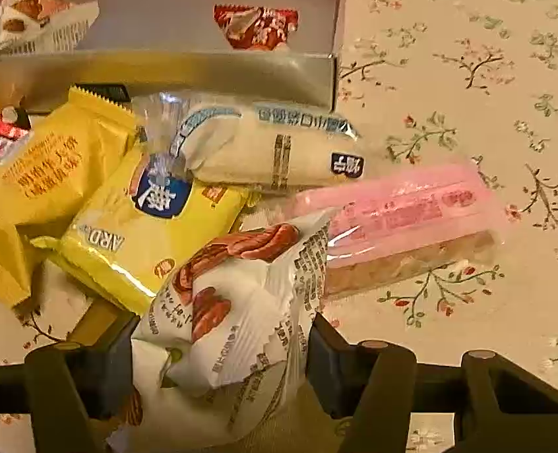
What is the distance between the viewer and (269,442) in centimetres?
16.6

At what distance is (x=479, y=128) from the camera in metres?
0.253

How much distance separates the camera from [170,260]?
0.576ft

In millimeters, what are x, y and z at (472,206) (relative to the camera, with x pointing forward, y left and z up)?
(193, -81, 8)

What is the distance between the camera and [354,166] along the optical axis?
221 millimetres

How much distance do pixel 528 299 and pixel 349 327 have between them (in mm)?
83

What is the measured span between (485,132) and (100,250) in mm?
205

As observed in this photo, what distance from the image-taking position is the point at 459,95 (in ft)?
0.878

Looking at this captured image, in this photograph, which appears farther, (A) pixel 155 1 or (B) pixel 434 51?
(A) pixel 155 1

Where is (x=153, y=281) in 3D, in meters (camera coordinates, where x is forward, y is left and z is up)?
(0.171, 0.044, -0.020)

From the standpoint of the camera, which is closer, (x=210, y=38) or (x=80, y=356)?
(x=80, y=356)

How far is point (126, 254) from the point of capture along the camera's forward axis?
173mm

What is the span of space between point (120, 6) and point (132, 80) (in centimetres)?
14.5

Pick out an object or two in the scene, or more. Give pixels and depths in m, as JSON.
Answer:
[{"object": "floral-cloth counter", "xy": [554, 158], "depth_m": 0.239}, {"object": "crinkly white pecan-print wrapper", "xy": [231, 323], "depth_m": 0.115}]

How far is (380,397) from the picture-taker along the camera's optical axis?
0.077 metres

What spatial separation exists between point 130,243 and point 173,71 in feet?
0.336

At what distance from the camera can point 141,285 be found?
0.554 ft

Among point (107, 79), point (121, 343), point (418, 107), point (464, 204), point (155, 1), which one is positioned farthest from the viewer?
point (155, 1)
